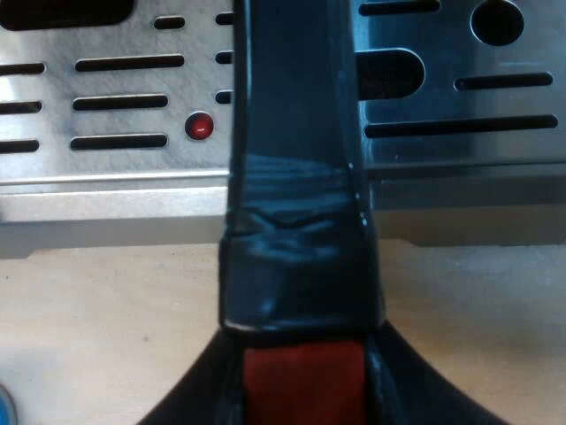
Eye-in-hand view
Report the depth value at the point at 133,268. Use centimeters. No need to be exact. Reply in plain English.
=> From the viewpoint of this photo, the point at 133,268 is 25cm away.
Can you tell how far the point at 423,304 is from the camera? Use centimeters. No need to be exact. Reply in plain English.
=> The range from the camera to the point at 423,304 is 24cm.
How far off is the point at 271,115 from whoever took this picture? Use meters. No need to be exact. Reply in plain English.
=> Measured from the camera, the point at 271,115 is 0.10m away.
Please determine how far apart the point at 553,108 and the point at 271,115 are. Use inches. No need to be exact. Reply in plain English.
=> Taking depth into account, the point at 553,108 and the point at 271,115 are 5in apart.
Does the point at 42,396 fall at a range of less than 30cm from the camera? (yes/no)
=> yes
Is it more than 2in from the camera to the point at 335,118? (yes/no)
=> yes
